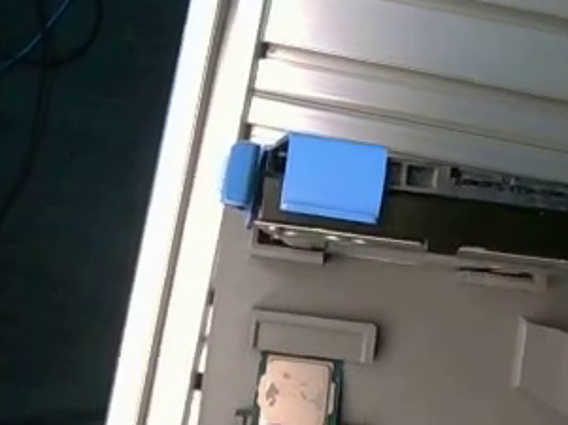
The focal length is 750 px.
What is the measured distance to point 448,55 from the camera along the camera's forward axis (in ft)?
1.156

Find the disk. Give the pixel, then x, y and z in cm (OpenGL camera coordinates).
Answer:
(502,210), at (5.8, 0.1, -19.5)

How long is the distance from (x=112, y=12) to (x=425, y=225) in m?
1.093

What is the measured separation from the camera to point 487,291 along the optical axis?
338mm

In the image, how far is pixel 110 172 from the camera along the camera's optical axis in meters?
1.185

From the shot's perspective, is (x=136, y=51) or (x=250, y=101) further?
(x=136, y=51)

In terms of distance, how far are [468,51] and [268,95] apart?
0.098 meters

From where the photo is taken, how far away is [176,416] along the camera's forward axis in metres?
0.351

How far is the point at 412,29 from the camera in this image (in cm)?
35.4

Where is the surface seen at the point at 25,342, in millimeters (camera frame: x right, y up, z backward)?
(-394, -200, -1180)

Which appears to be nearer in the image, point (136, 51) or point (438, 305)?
point (438, 305)

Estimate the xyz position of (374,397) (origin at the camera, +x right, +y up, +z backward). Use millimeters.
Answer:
(42, -84, -339)

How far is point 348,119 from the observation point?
354mm

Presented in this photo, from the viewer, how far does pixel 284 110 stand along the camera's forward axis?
0.356 m

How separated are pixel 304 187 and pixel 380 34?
0.184 m

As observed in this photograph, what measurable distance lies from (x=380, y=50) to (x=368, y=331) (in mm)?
133

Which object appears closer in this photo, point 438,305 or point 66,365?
point 438,305

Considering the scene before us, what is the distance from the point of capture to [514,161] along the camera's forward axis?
0.348 m

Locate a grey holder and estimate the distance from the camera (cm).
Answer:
(463, 378), 33.7 cm
